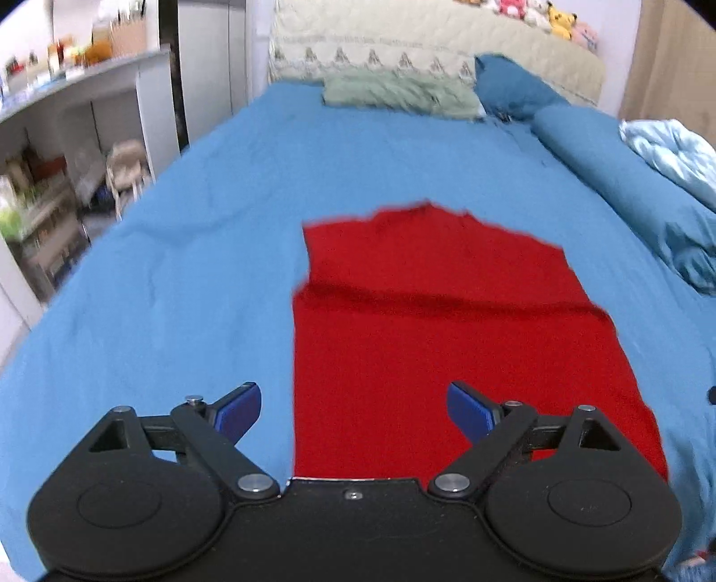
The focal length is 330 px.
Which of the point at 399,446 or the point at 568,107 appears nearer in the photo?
the point at 399,446

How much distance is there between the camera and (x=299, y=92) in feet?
3.846

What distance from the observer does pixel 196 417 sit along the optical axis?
8.9 centimetres

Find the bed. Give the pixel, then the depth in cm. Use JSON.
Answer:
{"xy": [179, 276], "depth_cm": 39.4}

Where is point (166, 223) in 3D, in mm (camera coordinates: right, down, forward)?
(-298, -138, 460)

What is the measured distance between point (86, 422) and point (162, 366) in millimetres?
109

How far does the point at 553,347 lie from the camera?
1.147ft

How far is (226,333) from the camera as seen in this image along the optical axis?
13.42 inches

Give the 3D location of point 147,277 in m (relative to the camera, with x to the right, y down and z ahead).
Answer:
(-0.277, -0.044, 0.385)

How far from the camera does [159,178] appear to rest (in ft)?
1.841

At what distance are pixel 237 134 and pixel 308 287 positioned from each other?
631 millimetres

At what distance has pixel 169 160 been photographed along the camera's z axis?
854mm

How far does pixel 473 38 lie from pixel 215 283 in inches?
64.97

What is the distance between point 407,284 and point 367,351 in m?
0.113

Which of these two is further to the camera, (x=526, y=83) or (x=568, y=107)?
(x=526, y=83)

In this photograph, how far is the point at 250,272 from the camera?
1.351 ft

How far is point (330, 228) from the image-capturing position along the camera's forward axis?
0.484 m

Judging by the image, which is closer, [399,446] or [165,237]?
[399,446]
